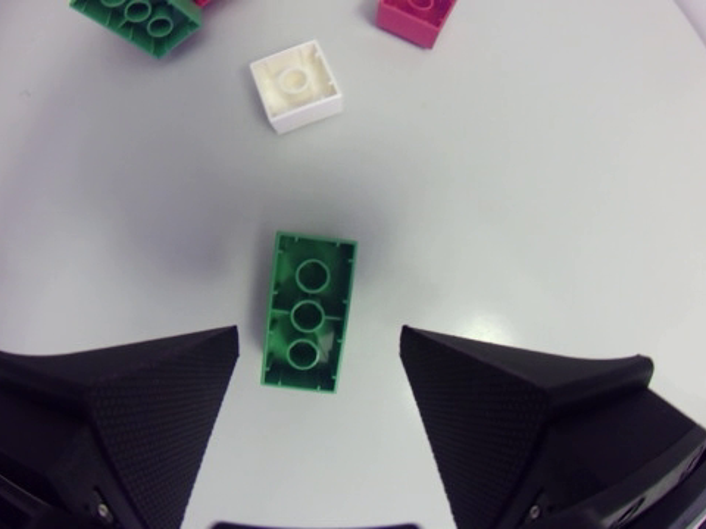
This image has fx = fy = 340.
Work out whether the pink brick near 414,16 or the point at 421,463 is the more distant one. The point at 421,463, by depth.
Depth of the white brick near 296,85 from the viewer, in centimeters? Roughly 12.4 cm.
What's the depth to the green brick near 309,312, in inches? Maybe 5.2 in.
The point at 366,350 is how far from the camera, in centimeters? 15.4 cm from the camera.
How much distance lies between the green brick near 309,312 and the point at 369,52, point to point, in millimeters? Estimated: 127 mm.
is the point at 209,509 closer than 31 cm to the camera yep
